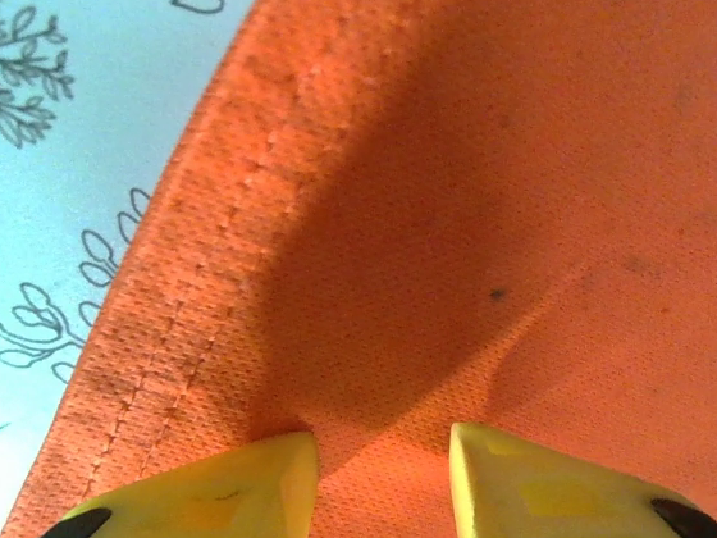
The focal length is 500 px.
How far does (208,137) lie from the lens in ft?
0.221

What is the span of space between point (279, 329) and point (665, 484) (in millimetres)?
101

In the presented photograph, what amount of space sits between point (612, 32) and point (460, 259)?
0.040 m

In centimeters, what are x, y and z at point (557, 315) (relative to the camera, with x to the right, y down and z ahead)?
(3.6, 0.8, 9.0)

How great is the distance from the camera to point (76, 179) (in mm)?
67

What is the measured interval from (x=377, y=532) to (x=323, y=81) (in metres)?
0.089

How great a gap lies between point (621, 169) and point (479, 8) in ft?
0.116

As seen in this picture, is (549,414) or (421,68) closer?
(421,68)

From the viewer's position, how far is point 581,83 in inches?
2.89

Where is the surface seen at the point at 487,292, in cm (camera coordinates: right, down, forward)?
(2.2, 0.4, 8.5)

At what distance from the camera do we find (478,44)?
6.9 cm

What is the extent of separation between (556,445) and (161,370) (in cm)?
7.9

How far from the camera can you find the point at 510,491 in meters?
0.067

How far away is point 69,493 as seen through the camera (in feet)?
0.277

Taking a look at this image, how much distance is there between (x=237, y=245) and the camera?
74 mm

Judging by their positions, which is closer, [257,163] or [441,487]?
[257,163]

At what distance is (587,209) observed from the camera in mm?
82

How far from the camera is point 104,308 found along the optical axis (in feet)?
0.243

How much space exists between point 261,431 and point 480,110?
64 mm

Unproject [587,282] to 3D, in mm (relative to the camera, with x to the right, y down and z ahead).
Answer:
(41, 2, 88)
